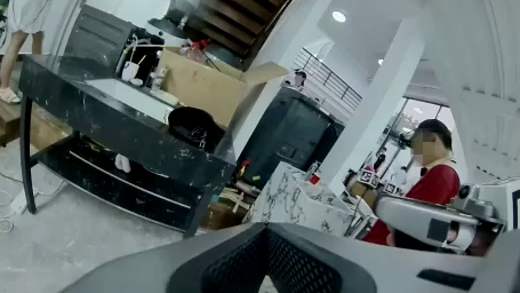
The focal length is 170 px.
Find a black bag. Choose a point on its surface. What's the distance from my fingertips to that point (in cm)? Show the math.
Where the fingertips would meet: at (282, 216), depth ≈ 11.0 cm
Black bag: at (193, 125), depth ≈ 61.6 cm
Ahead = object depth − fingertip depth = 61.6 − 11.0 = 50.6 cm
Right of the fingertips ≈ -29.7 cm
Down from the fingertips ≈ -9.9 cm
Distance = √(ahead² + right² + down²) = √(50.6² + (-29.7)² + (-9.9)²) = 59.5 cm
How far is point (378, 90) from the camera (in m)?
1.359
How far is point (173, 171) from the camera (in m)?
0.568
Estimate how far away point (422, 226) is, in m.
0.114
